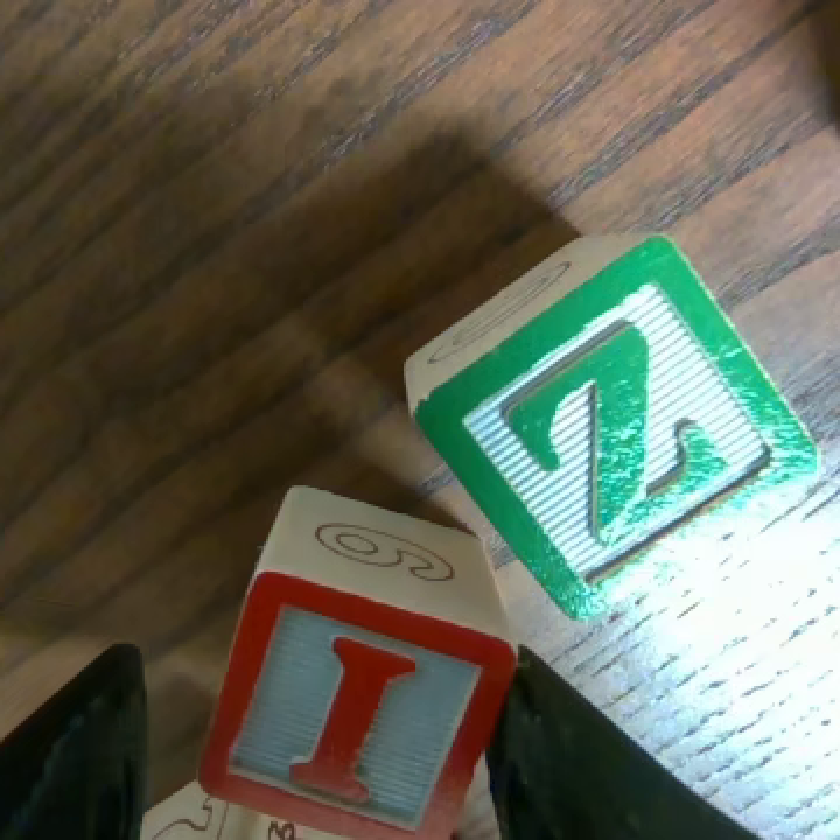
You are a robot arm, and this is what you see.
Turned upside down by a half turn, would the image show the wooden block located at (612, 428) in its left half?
Yes.
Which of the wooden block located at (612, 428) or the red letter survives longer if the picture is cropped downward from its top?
The red letter.
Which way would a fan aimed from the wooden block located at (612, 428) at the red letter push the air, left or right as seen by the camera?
Left.
